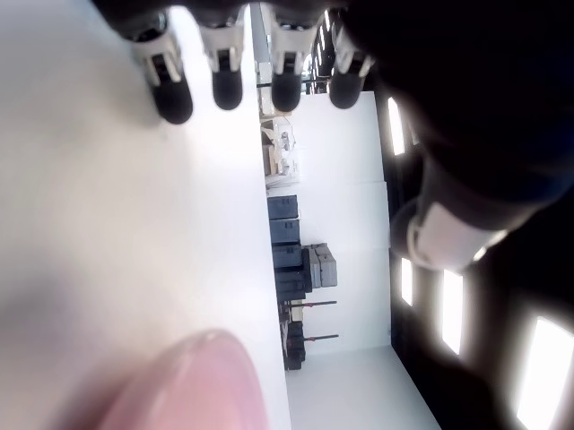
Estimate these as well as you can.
Measured from the camera, pixel (x=338, y=150) is 3.2 meters away.
In this image, the depth of pixel (x=325, y=303) is roughly 3.5 meters.
Measured from the camera, pixel (x=326, y=216) is 3.3 meters away.
Of pixel (x=381, y=330) and pixel (x=81, y=51), the one nearer the lens is pixel (x=81, y=51).
A string stretched from pixel (x=326, y=216) to pixel (x=116, y=109) would measure 3.3 meters.
Straight-line distance, pixel (x=381, y=330) to pixel (x=81, y=51): 3.6 meters.
Going straight from pixel (x=325, y=303) to pixel (x=338, y=150) covers 1.4 meters.
